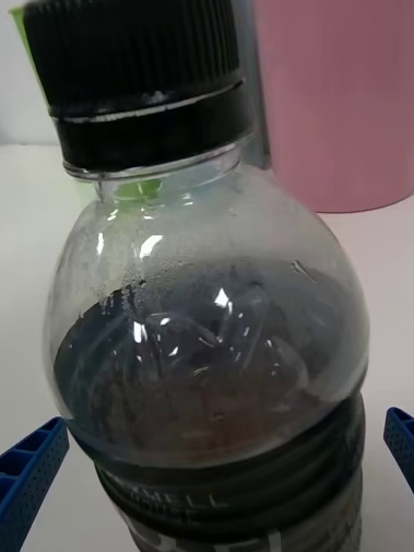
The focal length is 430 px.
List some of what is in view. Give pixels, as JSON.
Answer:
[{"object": "bottle", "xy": [208, 366]}]

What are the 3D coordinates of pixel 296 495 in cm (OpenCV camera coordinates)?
(1.7, 4.2, 7.9)

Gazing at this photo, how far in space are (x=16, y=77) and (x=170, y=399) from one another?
987 mm

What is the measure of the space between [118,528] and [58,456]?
2.98 inches

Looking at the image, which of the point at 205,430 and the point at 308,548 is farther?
the point at 308,548

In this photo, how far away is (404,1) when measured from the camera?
1.083 ft

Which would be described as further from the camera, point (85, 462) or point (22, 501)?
point (85, 462)

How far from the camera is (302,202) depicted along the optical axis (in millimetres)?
432

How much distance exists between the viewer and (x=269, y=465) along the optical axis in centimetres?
7.2

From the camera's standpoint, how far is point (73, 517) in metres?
0.189

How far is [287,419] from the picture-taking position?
72mm

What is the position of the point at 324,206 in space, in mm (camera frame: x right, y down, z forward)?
(115, -67, 419)

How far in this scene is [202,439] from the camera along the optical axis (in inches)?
2.73

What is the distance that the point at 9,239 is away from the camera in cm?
50.7

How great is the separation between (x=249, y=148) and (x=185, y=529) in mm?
506

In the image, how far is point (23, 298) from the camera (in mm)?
377
